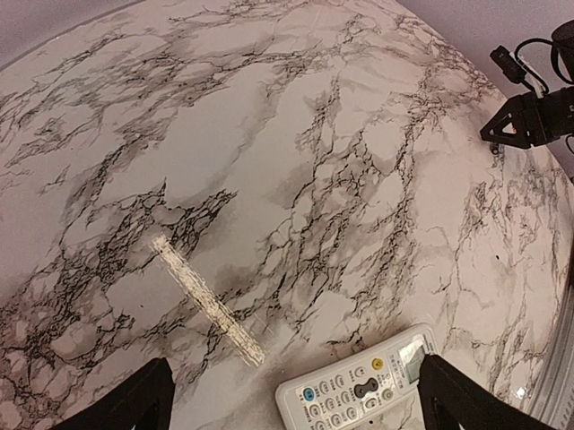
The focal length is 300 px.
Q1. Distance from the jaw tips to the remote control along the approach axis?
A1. 4.9 cm.

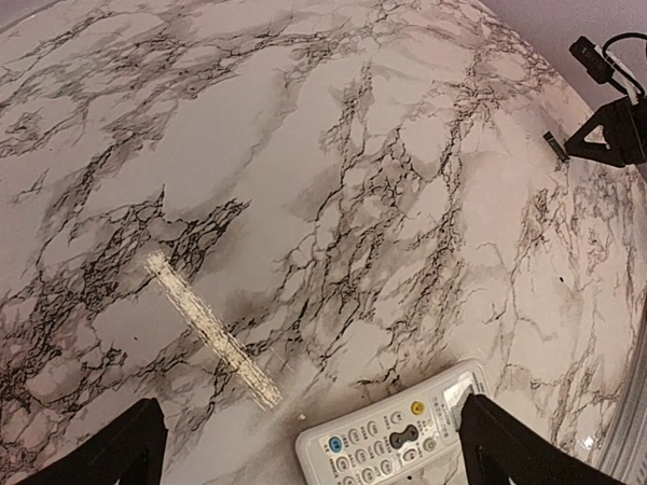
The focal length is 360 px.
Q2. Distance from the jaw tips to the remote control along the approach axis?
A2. 4.9 cm.

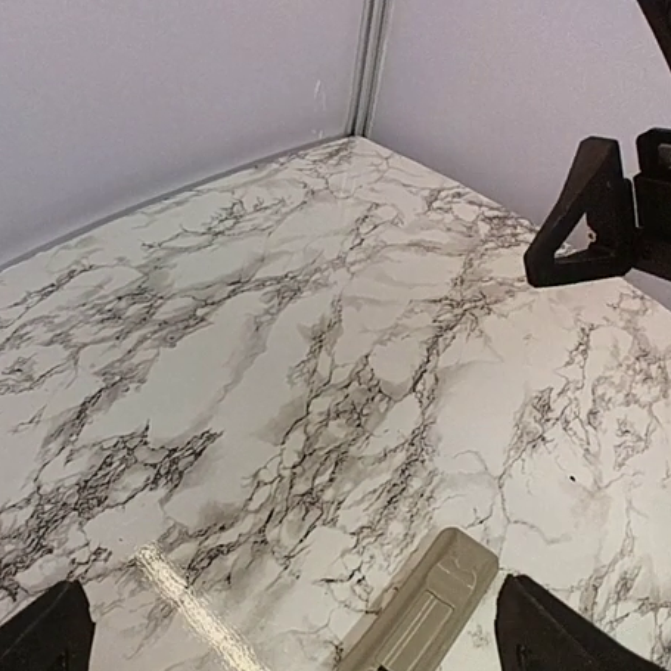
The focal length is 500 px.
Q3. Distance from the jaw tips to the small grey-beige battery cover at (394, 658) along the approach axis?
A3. 8.8 cm.

